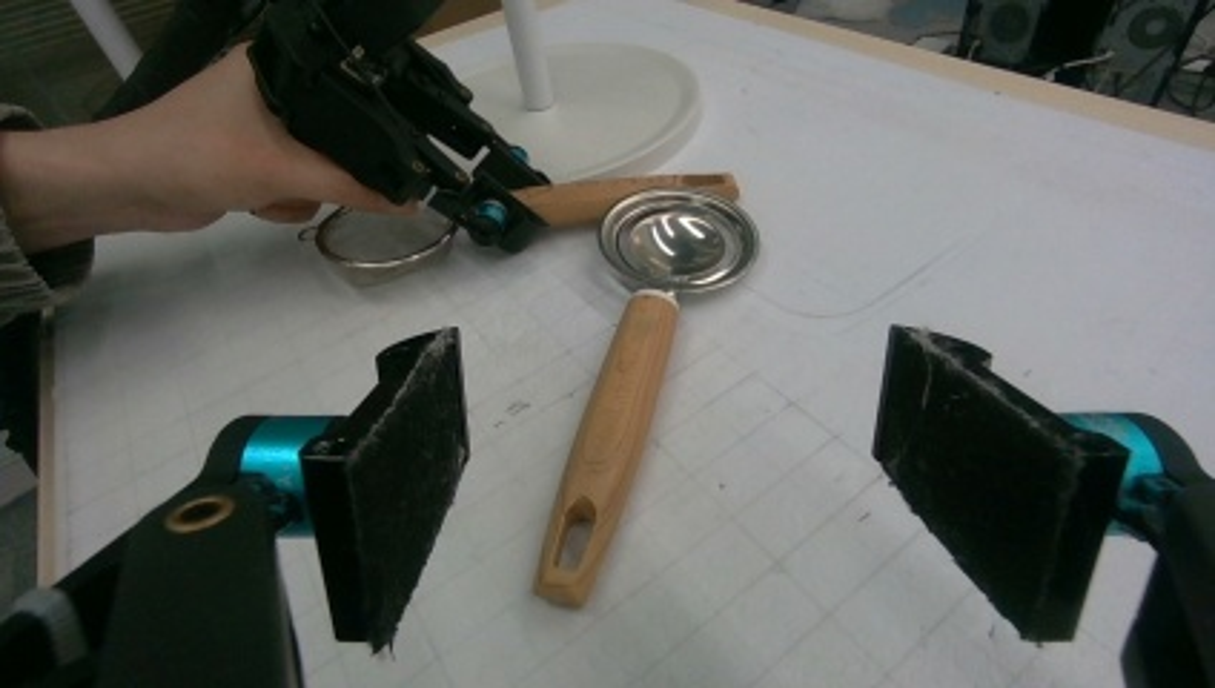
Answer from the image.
How far off is the wooden handle @ (614, 431) from whoever took this picture? Use cm. A rough figure will do. Tell me briefly. About 20 centimetres from the camera.
What does the wooden handle @ (614, 431) measure across? Use cm. A rough figure will do. Tell me briefly. It measures about 2 centimetres.
